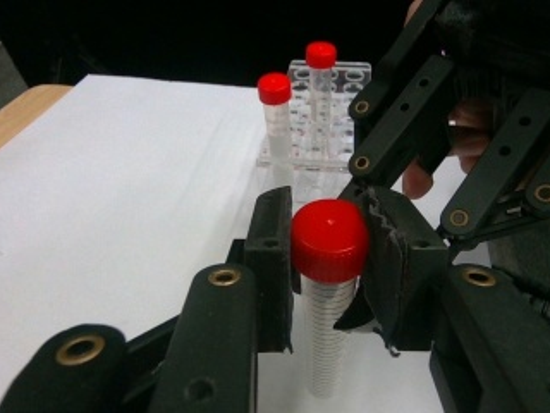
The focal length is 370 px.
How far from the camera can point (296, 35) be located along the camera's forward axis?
0.90m

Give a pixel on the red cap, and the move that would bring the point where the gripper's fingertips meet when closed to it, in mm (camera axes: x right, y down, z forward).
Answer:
(329, 238), offset (-3, 0, -25)

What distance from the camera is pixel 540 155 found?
0.10 meters

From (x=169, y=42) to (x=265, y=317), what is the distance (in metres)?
1.17

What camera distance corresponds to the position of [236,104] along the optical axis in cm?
46.0

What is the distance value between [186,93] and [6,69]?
6.658ft

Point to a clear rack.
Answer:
(317, 147)

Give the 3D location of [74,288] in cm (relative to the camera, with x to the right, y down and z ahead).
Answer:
(-15.2, 6.2, 29.1)

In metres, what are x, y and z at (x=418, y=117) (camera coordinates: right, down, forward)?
(0.050, -0.031, 0.128)

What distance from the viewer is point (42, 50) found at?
4.151 feet

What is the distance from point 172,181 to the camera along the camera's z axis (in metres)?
0.37

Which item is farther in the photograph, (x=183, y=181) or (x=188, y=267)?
(x=183, y=181)

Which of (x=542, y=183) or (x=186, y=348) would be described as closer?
(x=186, y=348)

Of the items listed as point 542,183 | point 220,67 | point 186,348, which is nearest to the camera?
point 186,348

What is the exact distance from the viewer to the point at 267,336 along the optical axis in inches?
3.14

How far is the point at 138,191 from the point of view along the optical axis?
361 mm

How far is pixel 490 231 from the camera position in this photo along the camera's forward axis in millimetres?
103

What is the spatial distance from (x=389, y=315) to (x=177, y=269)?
24.1 centimetres

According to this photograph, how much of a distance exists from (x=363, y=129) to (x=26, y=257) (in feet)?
1.00
